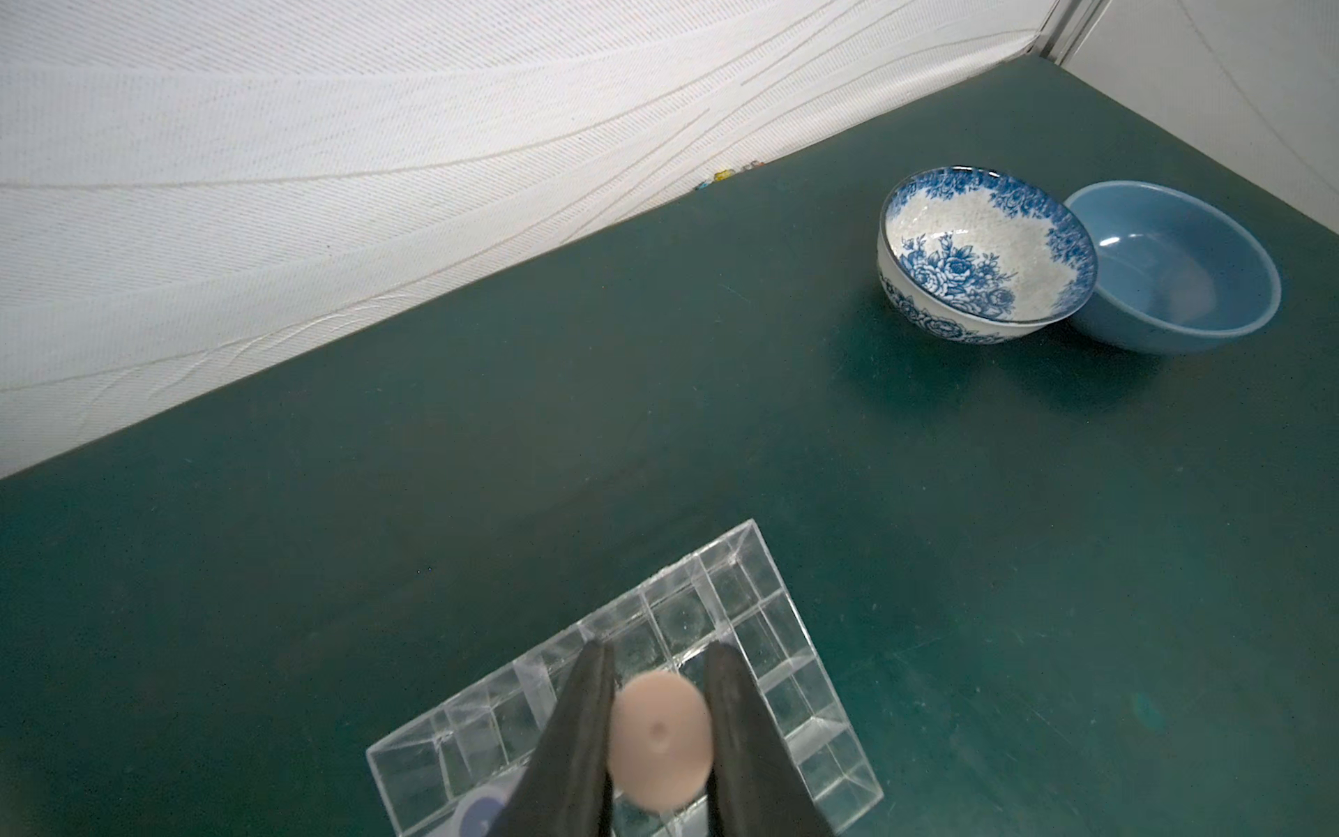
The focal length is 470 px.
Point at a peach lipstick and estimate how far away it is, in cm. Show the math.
Position in the image: (657, 741)
Endpoints: (610, 741), (713, 744)
Size in the image = √((713 - 610)² + (744 - 741)²) = 103 px
Physical size ≈ 1.5 cm
Depth = focal length · physical size / size in the image = 470 · 1.5 / 103 = 6.8 cm
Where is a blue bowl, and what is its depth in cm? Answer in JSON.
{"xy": [1187, 266], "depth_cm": 28.8}
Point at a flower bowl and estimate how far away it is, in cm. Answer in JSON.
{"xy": [985, 252], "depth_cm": 28.6}
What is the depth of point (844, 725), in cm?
20.4
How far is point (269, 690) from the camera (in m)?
0.213
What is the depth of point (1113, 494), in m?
0.252
